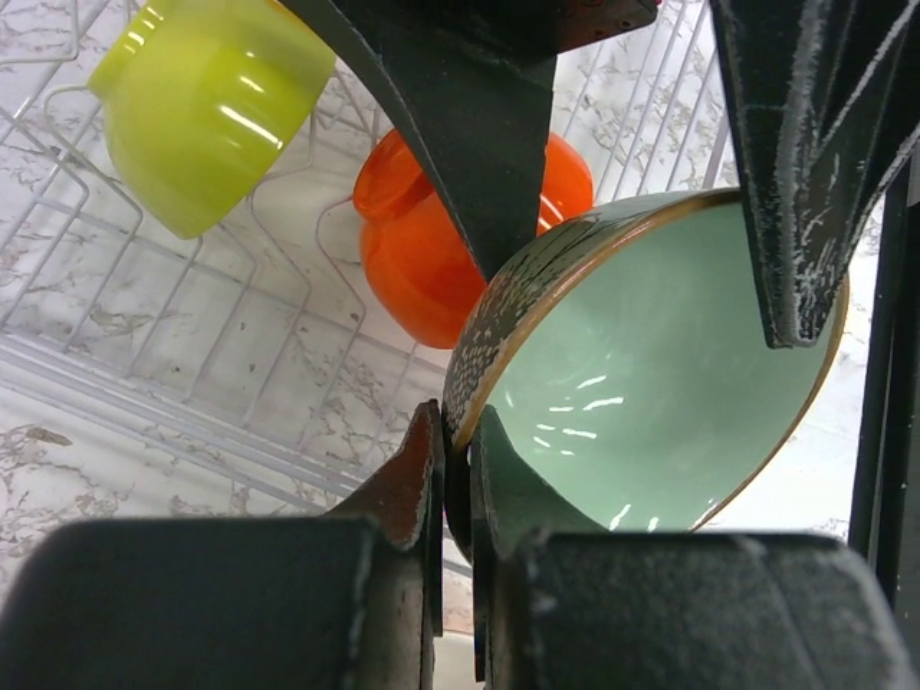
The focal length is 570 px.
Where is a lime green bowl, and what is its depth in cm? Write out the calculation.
Location: (209, 85)
Edge pixels: (123, 32), (274, 158)
Size in pixels = sqrt((274 - 123)^2 + (158 - 32)^2) = 197 px
Actual size ≈ 7.2 cm
Depth = focal length * actual size / size in pixels = 570 * 7.2 / 197 = 20.8 cm
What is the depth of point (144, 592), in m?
0.032
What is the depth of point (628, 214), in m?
0.117
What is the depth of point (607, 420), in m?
0.189
